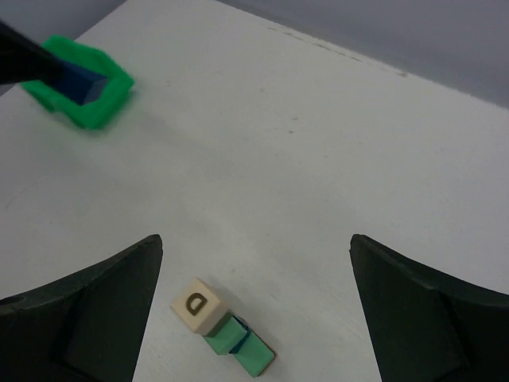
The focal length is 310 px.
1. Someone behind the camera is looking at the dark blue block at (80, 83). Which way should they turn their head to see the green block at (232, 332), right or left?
right
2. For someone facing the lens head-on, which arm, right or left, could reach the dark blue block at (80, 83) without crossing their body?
right
